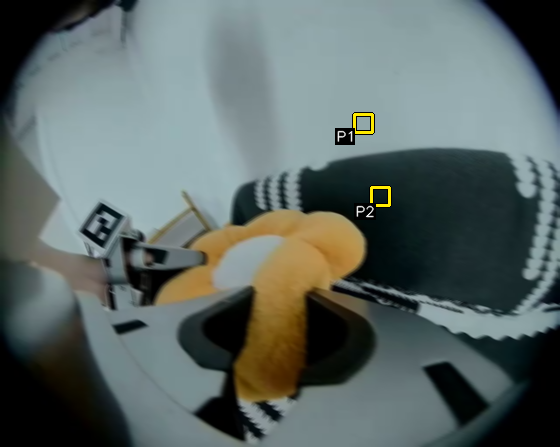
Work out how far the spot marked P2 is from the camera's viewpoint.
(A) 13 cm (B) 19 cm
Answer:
(B) 19 cm
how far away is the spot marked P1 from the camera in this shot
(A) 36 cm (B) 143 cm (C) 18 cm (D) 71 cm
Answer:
(C) 18 cm
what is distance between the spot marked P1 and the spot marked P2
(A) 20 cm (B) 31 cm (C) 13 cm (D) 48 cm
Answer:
(C) 13 cm
